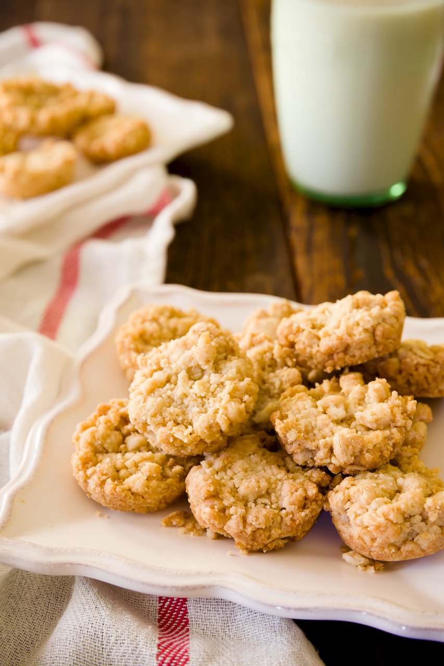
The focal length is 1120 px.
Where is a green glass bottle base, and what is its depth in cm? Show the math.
Location: (355, 198)
Edges: (295, 188), (405, 191)
Size in the image = √((405 - 295)² + (191 - 188)²) = 110 px
True size ≈ 6.3 cm
Distance = focal length × true size / size in the image = 1120 × 6.3 / 110 = 64.1 cm
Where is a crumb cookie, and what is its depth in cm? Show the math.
Location: (256, 495)
Edges: (186, 480), (321, 508)
Size in the image = √((321 - 186)² + (508 - 480)²) = 138 px
True size ≈ 4.9 cm
Distance = focal length × true size / size in the image = 1120 × 4.9 / 138 = 39.8 cm
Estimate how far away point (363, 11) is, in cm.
55.1
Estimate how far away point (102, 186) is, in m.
0.624
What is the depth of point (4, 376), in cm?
48.6
